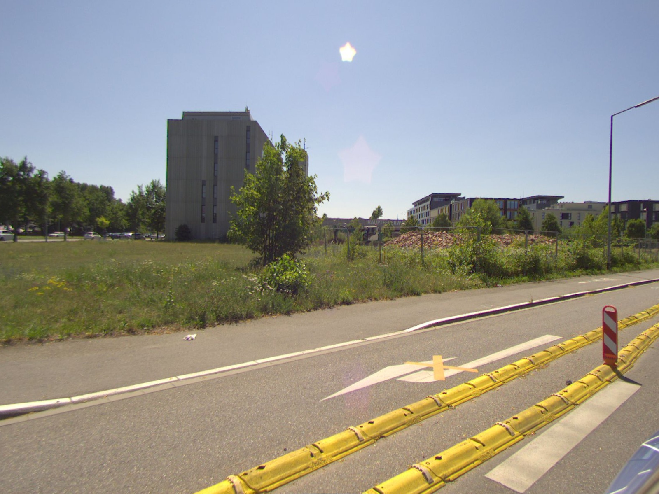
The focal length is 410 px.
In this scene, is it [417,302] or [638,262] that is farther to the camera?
[638,262]

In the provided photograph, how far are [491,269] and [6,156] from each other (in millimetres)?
60849

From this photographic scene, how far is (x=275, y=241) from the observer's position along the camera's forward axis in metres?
16.4

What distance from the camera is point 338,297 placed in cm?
945

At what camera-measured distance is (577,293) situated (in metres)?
12.3

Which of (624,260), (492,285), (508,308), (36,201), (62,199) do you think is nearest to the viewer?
(508,308)

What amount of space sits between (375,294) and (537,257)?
1040 centimetres

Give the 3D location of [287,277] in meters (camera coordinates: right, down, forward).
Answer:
(-0.93, 0.65, 8.97)

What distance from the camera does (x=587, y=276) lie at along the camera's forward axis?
725 inches

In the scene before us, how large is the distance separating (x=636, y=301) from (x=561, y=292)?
182cm

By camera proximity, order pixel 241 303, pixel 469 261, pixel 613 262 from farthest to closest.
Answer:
pixel 613 262, pixel 469 261, pixel 241 303

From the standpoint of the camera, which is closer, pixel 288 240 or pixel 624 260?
pixel 288 240

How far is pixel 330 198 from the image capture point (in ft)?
54.6

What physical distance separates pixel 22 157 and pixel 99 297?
184ft

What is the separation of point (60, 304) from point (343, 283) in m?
6.41

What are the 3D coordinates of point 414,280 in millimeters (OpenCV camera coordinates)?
(2488, 940, 11967)

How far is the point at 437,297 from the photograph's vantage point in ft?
34.7

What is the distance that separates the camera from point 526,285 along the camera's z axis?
13.8 metres

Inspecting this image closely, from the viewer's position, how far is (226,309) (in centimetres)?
740

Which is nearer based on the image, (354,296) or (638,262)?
(354,296)

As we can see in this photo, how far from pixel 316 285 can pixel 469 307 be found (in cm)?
353

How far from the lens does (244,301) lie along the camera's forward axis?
7892 millimetres

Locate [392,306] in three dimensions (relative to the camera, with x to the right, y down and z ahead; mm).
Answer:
(1393, 1268, 9039)
